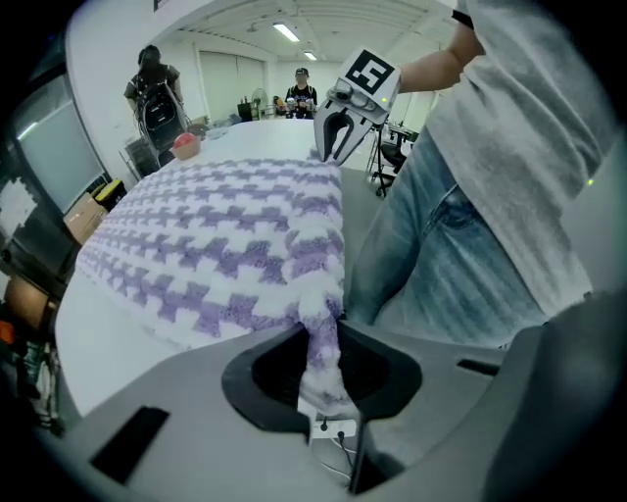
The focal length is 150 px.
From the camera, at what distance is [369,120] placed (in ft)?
0.62

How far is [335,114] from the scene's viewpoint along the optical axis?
20.1 cm

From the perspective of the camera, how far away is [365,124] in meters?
0.20

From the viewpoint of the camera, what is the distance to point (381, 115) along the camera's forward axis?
17.9 cm

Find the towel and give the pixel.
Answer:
(318, 333)

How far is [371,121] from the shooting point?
189mm
